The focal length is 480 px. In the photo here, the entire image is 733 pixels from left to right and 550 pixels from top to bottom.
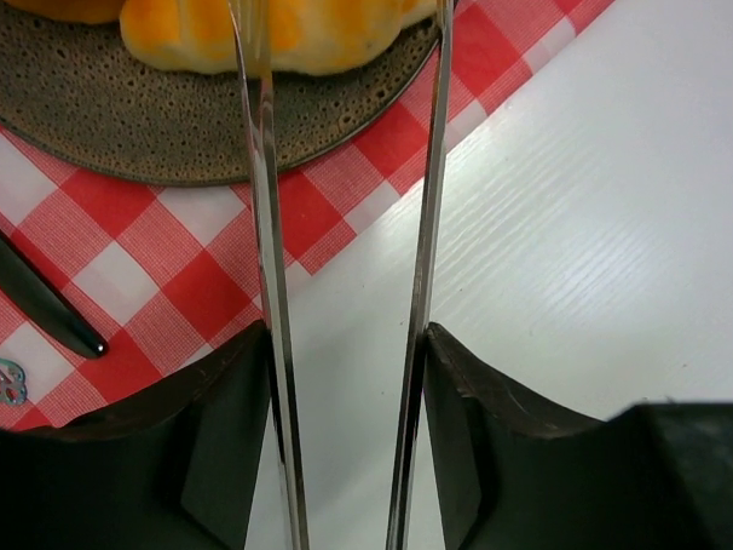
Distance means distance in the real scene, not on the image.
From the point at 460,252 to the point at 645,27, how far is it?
0.479 feet

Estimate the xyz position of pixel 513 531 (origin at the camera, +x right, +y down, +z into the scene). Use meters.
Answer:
(0.021, 0.036, 0.066)

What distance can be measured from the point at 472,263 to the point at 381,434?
99 mm

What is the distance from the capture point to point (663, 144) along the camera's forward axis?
0.790 feet

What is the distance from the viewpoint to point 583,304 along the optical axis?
0.246 metres

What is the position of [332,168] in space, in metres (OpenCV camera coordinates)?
(-0.016, -0.049, 0.220)

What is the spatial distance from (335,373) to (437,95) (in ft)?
0.469

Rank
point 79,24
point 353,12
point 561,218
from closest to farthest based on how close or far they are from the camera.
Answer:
point 353,12 < point 79,24 < point 561,218

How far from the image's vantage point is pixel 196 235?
0.720 feet

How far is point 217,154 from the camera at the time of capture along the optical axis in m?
0.204

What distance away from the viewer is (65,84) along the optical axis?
200 mm

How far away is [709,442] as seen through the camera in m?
0.032

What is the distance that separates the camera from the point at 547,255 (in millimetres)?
242

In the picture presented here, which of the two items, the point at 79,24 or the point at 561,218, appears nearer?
the point at 79,24

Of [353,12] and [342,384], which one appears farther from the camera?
[342,384]

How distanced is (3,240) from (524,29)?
261 mm

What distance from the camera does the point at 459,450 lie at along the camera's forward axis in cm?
9.2

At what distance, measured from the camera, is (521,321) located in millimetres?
244

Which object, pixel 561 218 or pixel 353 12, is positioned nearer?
pixel 353 12

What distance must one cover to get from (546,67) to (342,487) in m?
0.236

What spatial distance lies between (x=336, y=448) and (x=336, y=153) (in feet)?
0.482

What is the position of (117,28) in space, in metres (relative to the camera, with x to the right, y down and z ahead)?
(-0.108, -0.106, 0.203)

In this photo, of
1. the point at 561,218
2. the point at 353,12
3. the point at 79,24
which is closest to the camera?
the point at 353,12
